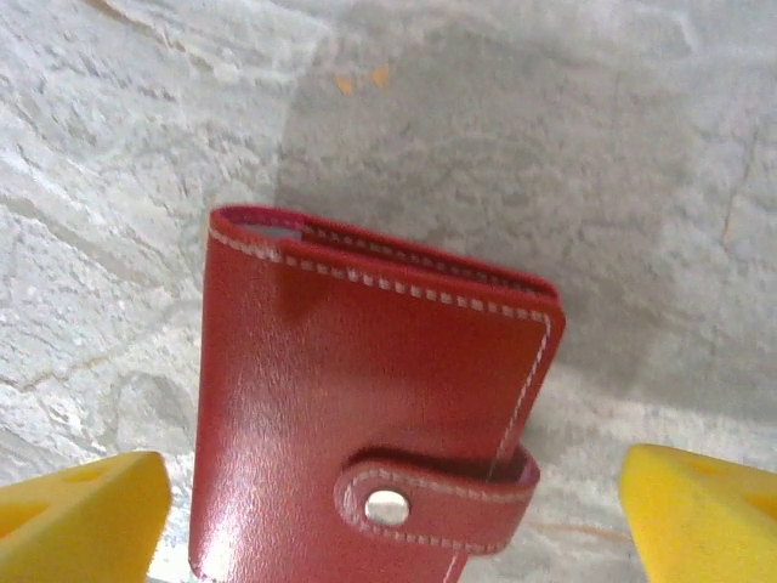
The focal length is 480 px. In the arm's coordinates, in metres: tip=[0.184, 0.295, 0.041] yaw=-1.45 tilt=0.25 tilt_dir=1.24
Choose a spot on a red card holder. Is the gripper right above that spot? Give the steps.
Red card holder: pixel (366, 378)
Spot straight below the gripper: (402, 450)
Gap right in the picture ≈ -0.007 m
Gap up in the picture ≈ 0.017 m
Picture right, in the arm's axes = (cos(yaw), sin(yaw)) = (cos(-1.45), sin(-1.45)) = (0.121, -0.993)
Picture up, in the arm's axes = (-sin(yaw), cos(yaw)) = (0.993, 0.121)
Move = gap right · picture right + gap up · picture up = -0.007 · (0.121, -0.993) + 0.017 · (0.993, 0.121) = (0.016, 0.009) m
New position = tip + move = (0.184, 0.295) + (0.016, 0.009) = (0.200, 0.304) m
Distance to move = √(0.016² + 0.009²) = 0.018 m
Lined up (within 0.02 m)? 0.018 < 0.02, so yes
